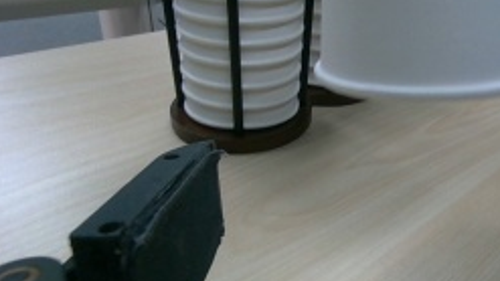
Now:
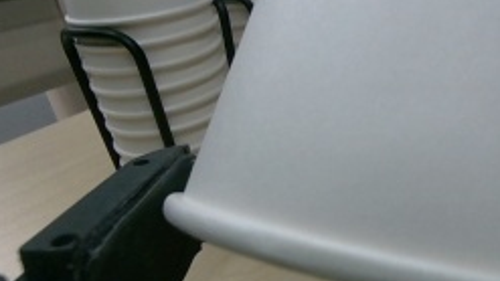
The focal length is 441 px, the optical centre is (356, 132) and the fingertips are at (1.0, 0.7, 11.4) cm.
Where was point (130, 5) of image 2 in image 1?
out of view
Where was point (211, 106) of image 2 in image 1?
[283, 49]
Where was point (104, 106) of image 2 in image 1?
[182, 26]
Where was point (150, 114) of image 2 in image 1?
[226, 44]
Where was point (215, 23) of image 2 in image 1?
out of view
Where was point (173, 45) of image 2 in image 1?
out of view
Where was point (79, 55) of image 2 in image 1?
out of view
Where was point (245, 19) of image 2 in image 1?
out of view
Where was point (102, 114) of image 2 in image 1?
[176, 35]
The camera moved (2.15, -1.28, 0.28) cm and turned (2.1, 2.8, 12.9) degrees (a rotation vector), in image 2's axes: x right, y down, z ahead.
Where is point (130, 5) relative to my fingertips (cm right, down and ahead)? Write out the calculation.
In image 1: out of view, so can't triangulate
Depth by eye ≈ 24.1 cm
Right of the camera ≈ -12.5 cm
Down from the camera ≈ -7.0 cm
Offset = (right, down, depth) - fingertips = (-12.5, -7.0, 24.1) - (1.0, 0.7, 11.4) = (-13.5, -7.7, 12.7) cm
Between the fingers? no
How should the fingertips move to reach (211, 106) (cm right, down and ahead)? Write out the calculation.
In image 1: (283, 49)
Lens distortion: small
Corrected for the turn = (283, 49) rotated by (-2.1, -2.8, -12.9) degrees = (246, 86)
Disparity in x = 246 - 211 = 35 px
Pixels from centre = 246 - 356 = -110 px
Depth = (focal length · move right - pixels from centre · move ahead) / disparity = (441 · 2.15 - (-110) · 0.28) / 35 = (948.15 - (-30.8)) / 35 = 978.95 / 35 = 28.0 cm
Right of the camera = (x - centre x) · depth / focal length = (211 - 356) · 28.0 / 441 = -9.2 cm
Down from the camera = (y - centre y) · depth / focal length = (106 - 132) · 28.0 / 441 = -1.7 cm
Offset = (right, down, depth) - fingertips = (-9.2, -1.7, 28.0) - (1.0, 0.7, 11.4) = (-10.2, -2.4, 16.6) cm
Between the fingers? no
